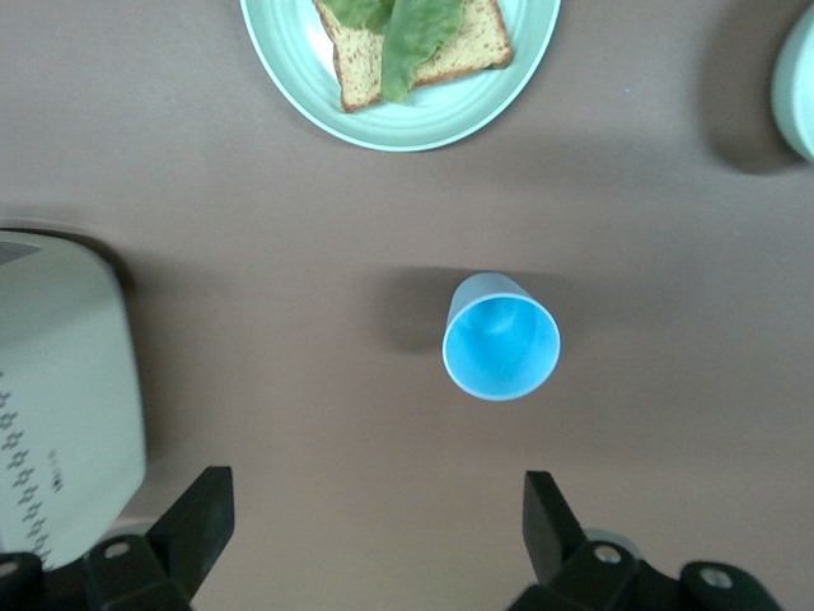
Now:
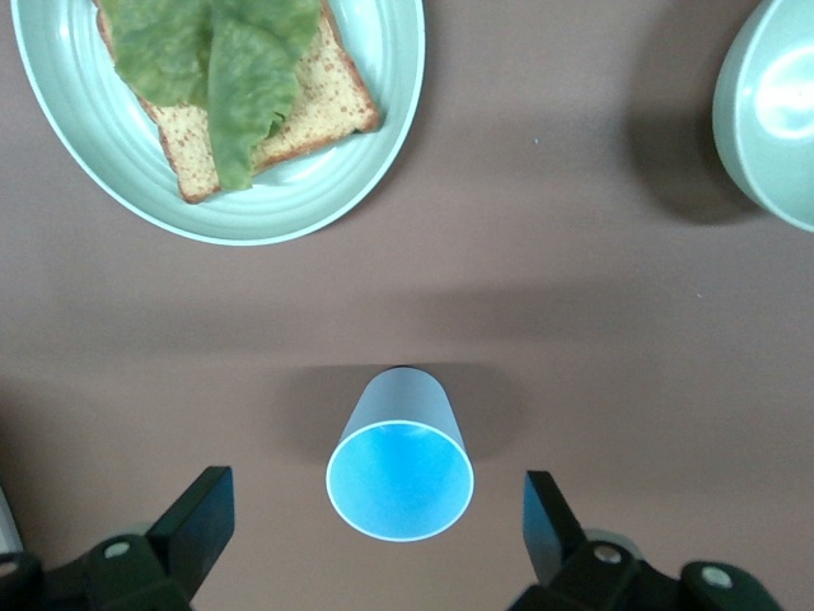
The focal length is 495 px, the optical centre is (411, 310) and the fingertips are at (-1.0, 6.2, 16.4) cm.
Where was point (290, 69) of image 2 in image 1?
[457, 6]
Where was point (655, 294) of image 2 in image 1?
[702, 229]
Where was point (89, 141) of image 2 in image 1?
[273, 52]
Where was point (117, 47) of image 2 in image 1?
out of view
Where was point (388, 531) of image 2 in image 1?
[480, 389]
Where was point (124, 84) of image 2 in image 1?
[313, 6]
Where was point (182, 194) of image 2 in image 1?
[343, 102]
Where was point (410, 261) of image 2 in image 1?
[511, 181]
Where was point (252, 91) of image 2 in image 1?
[424, 20]
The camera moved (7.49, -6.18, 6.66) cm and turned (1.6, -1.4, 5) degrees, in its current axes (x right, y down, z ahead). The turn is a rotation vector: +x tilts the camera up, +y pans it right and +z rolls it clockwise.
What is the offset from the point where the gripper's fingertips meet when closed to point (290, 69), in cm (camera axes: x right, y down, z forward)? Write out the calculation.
Same point in image 1: (457, 6)
Lens distortion: small
Without the rotation = (457, 6) rotated by (-1.6, 1.4, -5) degrees = (443, 21)
Shift in x = 443 - 290 = 153 px
Pixels from centre = 443 - 411 = 32 px
Depth = (focal length * move right - pixels from centre * move ahead) / shift = (495 * 7.49 - 32 * 6.66) / 153 = (3707.55 - 213.12) / 153 = 3494.43 / 153 = 22.8 cm
Right of the camera: about -5.6 cm
Down from the camera: about -11.3 cm
Offset = (right, down, depth) - fingertips = (-5.6, -11.3, 22.8) - (-1.0, 6.2, 16.4) = (-4.6, -17.5, 6.4) cm
Would closing now pinch that exact spot? no
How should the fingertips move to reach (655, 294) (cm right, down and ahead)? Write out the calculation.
Same point in image 1: (702, 229)
Lens distortion: small
Without the rotation = (702, 229) rotated by (-1.6, 1.4, -5) degrees = (709, 216)
Shift in y = 216 - 294 = -78 px
Pixels from centre = 216 - 310 = -94 px
Depth = (focal length * move down - pixels from centre * move ahead) / shift = (495 * (-6.18) - (-94) * 6.66) / (-78) = (-3059.1 - (-626.04)) / (-78) = -2433.06 / (-78) = 31.2 cm
Right of the camera: about 15.6 cm
Down from the camera: about -1.0 cm
Offset = (right, down, depth) - fingertips = (15.6, -1.0, 31.2) - (-1.0, 6.2, 16.4) = (16.6, -7.2, 14.8) cm
Would closing now pinch that exact spot? no
